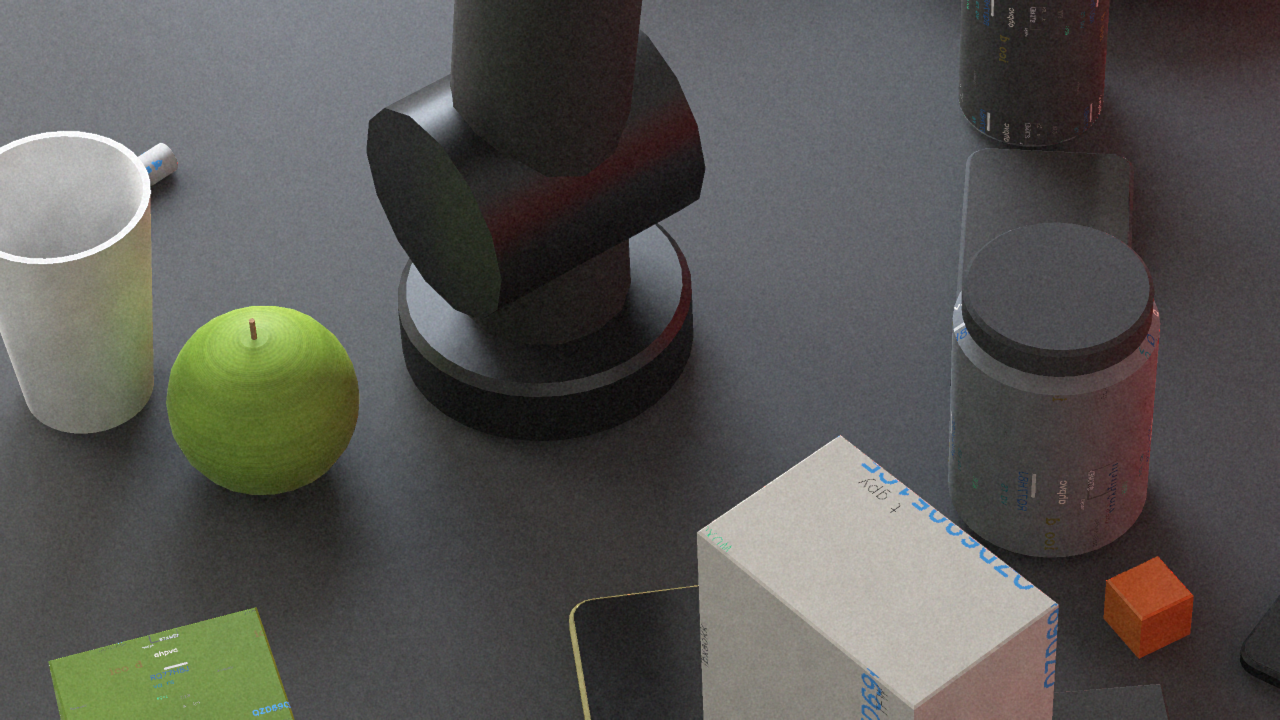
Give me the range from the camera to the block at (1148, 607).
1.64 metres.
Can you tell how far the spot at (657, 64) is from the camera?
1.69 metres.
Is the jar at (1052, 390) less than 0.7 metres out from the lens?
No.
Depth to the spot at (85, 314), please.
1.70 metres.
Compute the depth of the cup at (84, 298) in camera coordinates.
1.69 metres.
